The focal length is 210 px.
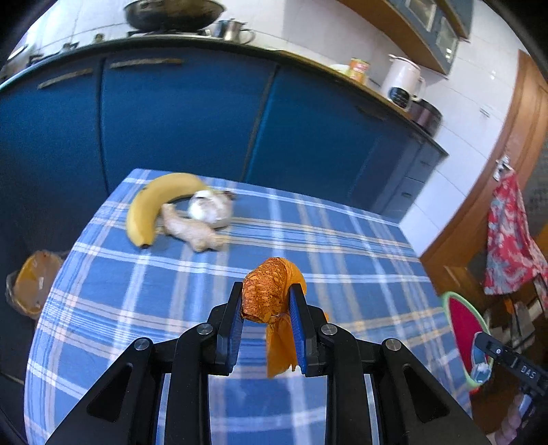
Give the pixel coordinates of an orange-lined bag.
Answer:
(29, 284)

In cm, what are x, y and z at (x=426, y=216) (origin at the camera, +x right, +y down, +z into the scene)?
(107.2, -11.7, 114.4)

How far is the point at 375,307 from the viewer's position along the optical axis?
0.765 ft

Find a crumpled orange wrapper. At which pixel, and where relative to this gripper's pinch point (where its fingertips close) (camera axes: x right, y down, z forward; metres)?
[270, 294], offset (0.001, -0.004, -0.027)

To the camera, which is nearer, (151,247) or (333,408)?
(333,408)

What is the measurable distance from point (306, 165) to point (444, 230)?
108.9 centimetres

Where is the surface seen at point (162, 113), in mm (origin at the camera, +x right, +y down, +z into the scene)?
(-228, -258, 358)

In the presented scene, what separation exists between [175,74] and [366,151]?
668mm

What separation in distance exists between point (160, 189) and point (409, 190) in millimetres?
1299

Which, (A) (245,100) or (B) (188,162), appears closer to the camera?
(A) (245,100)

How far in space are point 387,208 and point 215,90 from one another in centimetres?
109.2

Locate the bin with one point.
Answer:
(462, 328)

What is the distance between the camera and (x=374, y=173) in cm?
80.1

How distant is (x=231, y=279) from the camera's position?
0.21m

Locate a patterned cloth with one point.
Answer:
(510, 246)

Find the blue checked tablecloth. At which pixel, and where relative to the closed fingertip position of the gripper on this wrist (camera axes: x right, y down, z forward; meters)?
[205, 274], offset (-0.065, 0.007, 0.078)

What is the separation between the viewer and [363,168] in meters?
0.75

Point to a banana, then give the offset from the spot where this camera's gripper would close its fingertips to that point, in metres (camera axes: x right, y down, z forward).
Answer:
(150, 205), offset (-0.139, -0.068, 0.088)

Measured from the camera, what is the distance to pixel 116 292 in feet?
0.52

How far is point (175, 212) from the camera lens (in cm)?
23.6

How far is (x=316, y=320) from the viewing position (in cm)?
8.3

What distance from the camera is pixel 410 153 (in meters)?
0.80

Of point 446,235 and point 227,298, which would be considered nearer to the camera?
point 227,298
